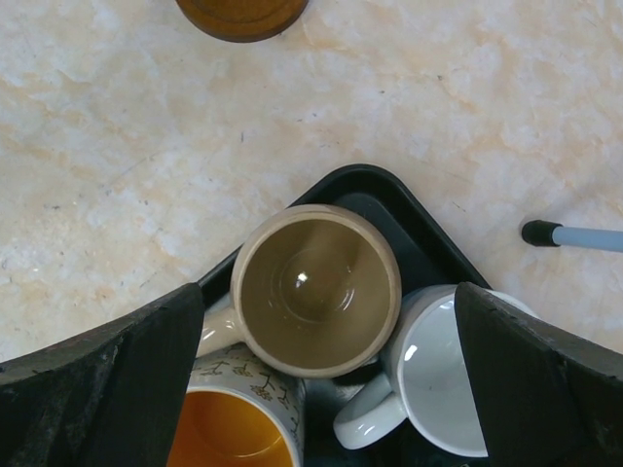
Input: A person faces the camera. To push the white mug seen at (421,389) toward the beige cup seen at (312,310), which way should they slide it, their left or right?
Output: right
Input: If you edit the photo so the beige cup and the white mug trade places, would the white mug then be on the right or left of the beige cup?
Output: left
